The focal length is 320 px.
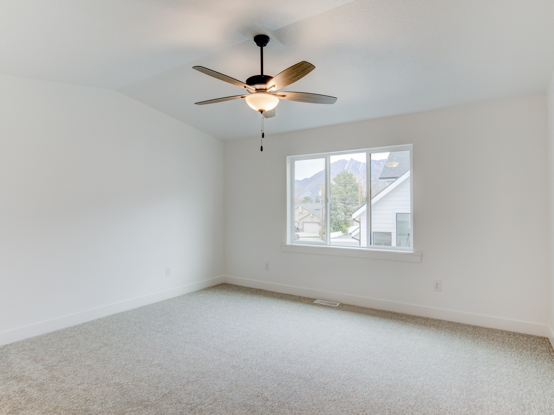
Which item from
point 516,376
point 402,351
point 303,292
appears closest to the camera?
point 516,376

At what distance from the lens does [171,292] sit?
4297 mm

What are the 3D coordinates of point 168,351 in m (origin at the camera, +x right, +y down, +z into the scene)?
(-0.91, 1.21, 2.71)

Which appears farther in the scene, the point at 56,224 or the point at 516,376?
the point at 56,224

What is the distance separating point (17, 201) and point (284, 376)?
2.82 m

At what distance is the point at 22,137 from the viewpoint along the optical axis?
9.89 feet

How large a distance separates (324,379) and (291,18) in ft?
8.18

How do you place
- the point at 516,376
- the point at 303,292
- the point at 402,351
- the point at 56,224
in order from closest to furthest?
1. the point at 516,376
2. the point at 402,351
3. the point at 56,224
4. the point at 303,292

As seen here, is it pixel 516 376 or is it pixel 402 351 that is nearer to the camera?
pixel 516 376

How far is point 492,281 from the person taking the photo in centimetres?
311

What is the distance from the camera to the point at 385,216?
385cm

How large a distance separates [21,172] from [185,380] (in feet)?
7.94

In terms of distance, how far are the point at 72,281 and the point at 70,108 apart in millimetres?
1795

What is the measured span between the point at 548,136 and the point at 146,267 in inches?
174

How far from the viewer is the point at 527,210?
116 inches

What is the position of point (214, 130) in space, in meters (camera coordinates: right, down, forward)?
(-0.90, -1.11, 4.67)

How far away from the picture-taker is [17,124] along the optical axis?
2.98 metres

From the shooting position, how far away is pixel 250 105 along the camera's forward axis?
2423 mm

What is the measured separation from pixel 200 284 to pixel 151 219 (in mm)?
1241

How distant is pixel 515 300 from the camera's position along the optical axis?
9.88 feet

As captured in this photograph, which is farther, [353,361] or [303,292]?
[303,292]

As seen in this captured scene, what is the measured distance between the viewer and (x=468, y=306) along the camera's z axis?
3235mm

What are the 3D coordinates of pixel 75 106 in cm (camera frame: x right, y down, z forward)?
(-210, -105, 338)
